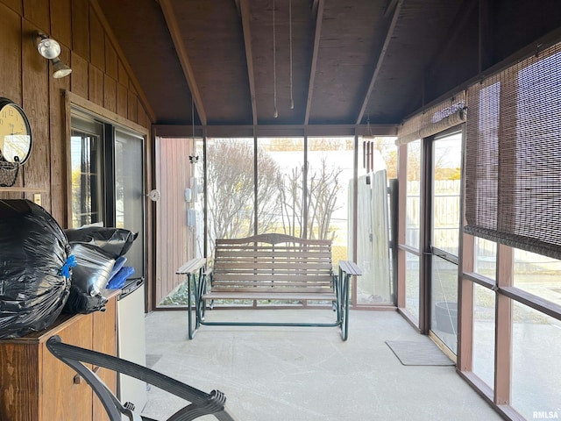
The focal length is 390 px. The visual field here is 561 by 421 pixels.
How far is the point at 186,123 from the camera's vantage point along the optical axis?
14.9 feet

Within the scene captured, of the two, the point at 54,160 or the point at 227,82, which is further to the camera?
the point at 227,82

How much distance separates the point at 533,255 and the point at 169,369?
264 centimetres

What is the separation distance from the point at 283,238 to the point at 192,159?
138 centimetres

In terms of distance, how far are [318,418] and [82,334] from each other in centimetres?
151

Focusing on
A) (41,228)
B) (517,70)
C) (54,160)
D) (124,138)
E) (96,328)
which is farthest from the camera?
(124,138)

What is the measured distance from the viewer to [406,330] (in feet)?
12.9

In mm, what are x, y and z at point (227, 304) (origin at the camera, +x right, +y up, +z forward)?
(-624, -1109, 4613)

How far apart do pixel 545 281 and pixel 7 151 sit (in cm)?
292

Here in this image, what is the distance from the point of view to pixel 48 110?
97.7 inches

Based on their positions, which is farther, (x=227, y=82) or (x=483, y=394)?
(x=227, y=82)

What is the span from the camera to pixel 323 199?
457cm

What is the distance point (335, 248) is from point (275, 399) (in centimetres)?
219

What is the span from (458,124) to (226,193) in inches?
102

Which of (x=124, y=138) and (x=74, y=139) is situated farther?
(x=124, y=138)

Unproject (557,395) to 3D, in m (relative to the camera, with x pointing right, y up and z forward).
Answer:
(1.48, -0.99, 2.10)

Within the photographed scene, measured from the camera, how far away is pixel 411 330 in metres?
3.94

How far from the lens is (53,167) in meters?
2.54

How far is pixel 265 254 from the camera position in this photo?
4.11 m

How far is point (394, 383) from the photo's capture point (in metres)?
2.86

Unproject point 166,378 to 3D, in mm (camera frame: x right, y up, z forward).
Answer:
(-224, -328, 766)

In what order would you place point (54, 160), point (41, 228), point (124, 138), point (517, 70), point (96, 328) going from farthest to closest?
point (124, 138)
point (54, 160)
point (517, 70)
point (96, 328)
point (41, 228)

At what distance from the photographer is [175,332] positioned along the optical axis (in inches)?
152
